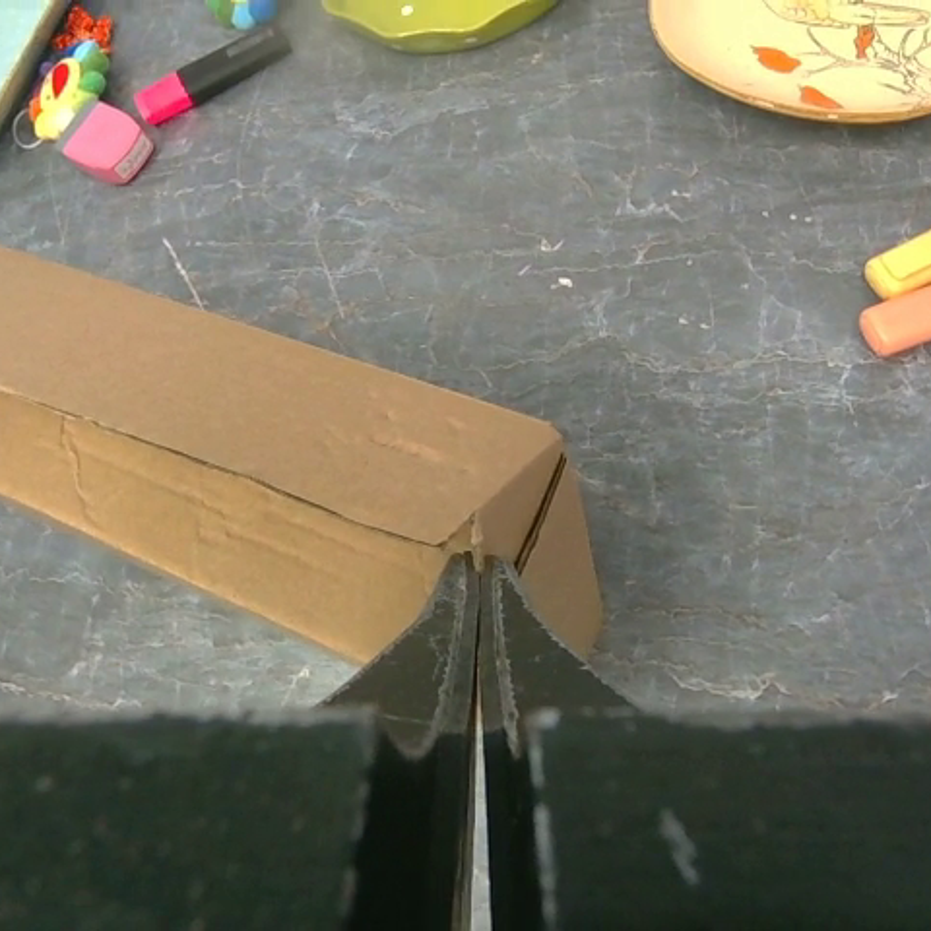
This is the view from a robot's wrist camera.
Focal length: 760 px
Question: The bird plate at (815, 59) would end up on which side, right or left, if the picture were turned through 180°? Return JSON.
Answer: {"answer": "left"}

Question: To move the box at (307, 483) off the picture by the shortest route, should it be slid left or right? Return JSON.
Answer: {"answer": "left"}

